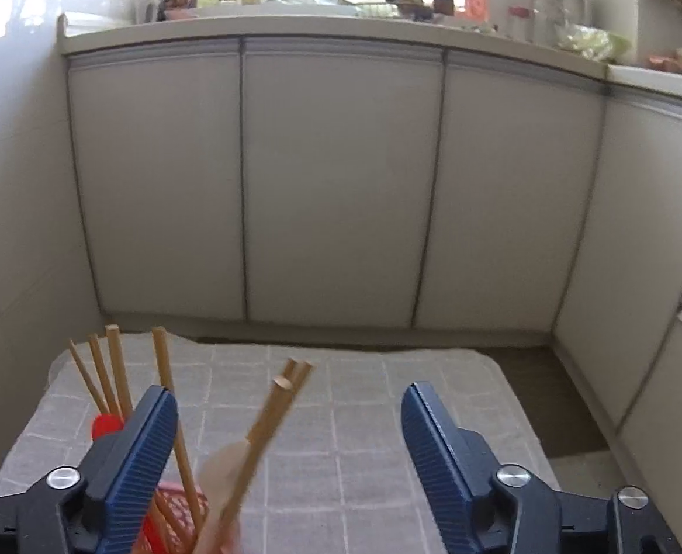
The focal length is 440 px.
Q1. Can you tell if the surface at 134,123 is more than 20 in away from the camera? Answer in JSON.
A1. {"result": true}

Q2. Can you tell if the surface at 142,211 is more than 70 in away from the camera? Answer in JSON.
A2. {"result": false}

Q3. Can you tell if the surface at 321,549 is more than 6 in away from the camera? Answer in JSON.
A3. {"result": true}

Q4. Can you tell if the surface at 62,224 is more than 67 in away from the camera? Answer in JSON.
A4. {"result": false}

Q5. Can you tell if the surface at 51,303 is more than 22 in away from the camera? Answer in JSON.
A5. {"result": true}

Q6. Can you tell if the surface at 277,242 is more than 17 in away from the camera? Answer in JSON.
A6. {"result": true}

